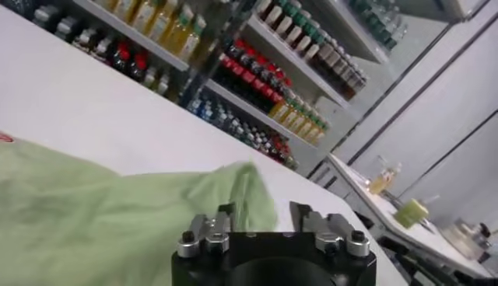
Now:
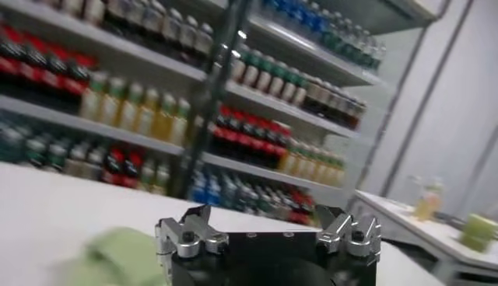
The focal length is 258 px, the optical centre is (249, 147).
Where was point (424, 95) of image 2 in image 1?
[420, 89]
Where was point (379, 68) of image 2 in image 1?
[392, 50]
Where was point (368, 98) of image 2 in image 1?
[371, 75]
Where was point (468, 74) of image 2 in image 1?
[466, 82]
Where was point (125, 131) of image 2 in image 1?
[136, 31]
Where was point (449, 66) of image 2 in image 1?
[454, 68]
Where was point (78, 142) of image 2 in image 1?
[86, 27]
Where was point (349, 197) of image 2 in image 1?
[322, 158]
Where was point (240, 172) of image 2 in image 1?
[234, 105]
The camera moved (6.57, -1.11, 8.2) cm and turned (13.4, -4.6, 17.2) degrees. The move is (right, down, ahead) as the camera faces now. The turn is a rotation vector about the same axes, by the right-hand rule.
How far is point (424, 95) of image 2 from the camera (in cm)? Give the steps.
Match in image 1: (420, 89)
Lens distortion: small
With the camera's turn undone = (420, 89) rotated by (-13.4, 4.6, -17.2) degrees = (425, 97)
Parallax in y = 97 − 95 = 2 px, too small to triangulate
Depth ≈ 247.7 cm
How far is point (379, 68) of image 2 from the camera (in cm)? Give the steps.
Match in image 1: (392, 50)
Lens distortion: small
With the camera's turn undone = (392, 50) rotated by (-13.4, 4.6, -17.2) degrees = (382, 72)
Parallax in y = 72 − 68 = 4 px, too small to triangulate
Depth ≈ 155.2 cm
